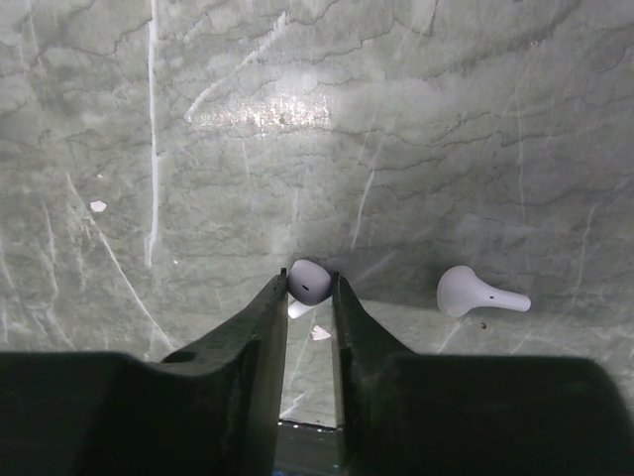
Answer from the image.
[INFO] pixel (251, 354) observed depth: 3.0 in
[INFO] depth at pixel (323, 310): 6.3 in
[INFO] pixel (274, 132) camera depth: 4.8 in
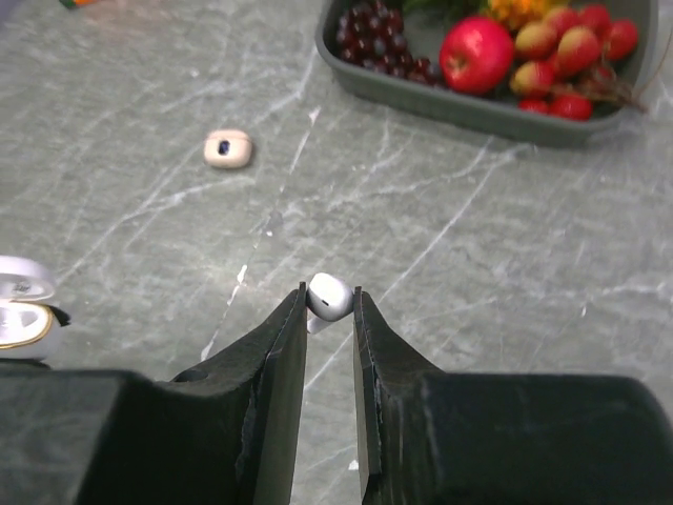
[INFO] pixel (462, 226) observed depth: 17.3 in
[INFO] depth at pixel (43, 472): 1.2 in
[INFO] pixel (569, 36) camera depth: 16.3 in
